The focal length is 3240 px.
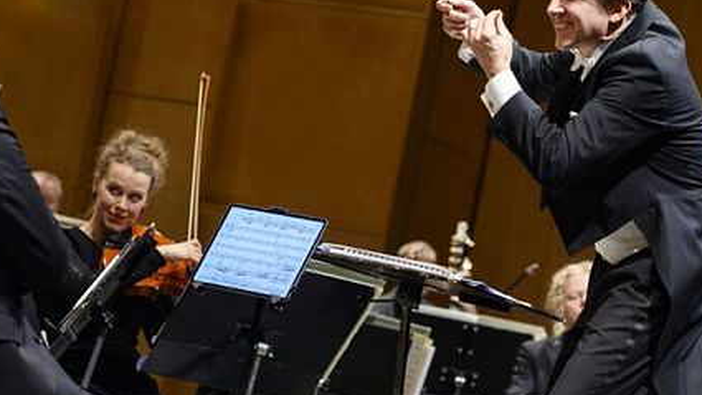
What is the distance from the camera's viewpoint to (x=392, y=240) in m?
13.4

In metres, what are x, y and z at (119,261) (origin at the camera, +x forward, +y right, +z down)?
(7.05, -0.50, 0.14)

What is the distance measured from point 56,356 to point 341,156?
6328mm

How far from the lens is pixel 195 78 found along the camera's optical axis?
13.4 meters

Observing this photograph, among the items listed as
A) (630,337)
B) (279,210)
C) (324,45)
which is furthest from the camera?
(324,45)

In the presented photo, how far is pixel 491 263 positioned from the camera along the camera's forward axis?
14745mm

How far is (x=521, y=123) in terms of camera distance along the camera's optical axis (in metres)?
6.34

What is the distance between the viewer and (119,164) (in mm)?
8949

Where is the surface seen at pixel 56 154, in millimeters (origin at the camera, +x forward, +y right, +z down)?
(13468, -1225, -179)

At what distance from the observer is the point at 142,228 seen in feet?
31.3

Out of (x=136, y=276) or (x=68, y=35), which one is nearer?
(x=136, y=276)

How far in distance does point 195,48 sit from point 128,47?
1.09ft

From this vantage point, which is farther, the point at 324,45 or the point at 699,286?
the point at 324,45

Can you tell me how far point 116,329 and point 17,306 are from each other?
10.8 feet

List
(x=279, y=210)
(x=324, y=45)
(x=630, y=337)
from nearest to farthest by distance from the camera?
(x=630, y=337) < (x=279, y=210) < (x=324, y=45)

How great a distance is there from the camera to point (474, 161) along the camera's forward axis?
1480 cm

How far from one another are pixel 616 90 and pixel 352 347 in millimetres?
3476

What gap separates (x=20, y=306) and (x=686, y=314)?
4.39 feet

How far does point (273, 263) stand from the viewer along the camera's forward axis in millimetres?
7044

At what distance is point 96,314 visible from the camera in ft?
25.1

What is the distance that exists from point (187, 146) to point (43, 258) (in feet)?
25.9

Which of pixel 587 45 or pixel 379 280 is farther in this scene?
pixel 379 280

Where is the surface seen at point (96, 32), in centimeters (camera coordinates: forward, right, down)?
(1353, -106, -69)
